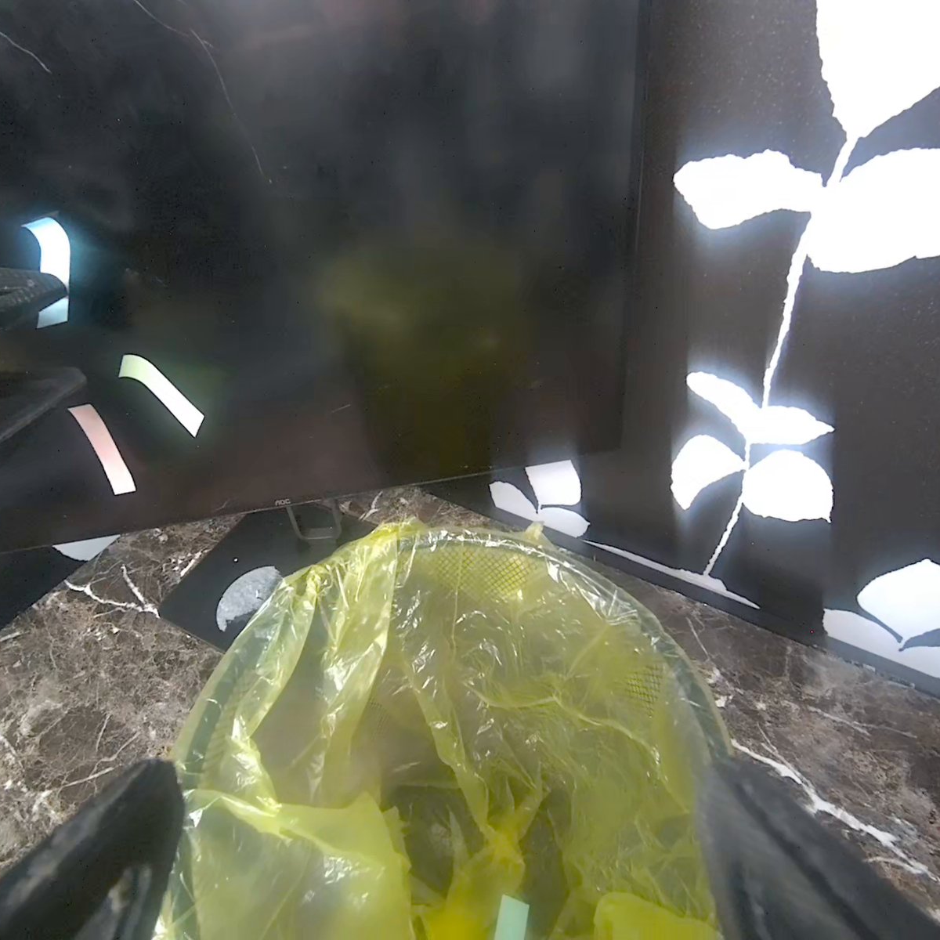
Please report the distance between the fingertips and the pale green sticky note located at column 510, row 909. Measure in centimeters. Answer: I'd put it at 34.6 centimeters.
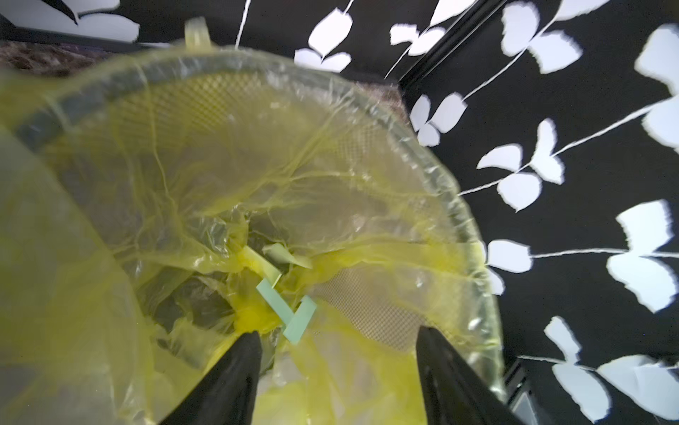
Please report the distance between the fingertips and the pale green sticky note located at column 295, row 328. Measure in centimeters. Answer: I'd put it at 20.8 centimeters.
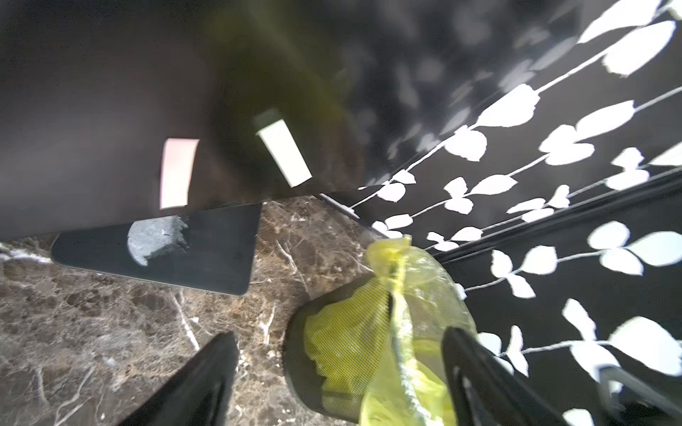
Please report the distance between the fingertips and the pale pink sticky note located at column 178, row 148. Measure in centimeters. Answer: I'd put it at 17.2 centimeters.
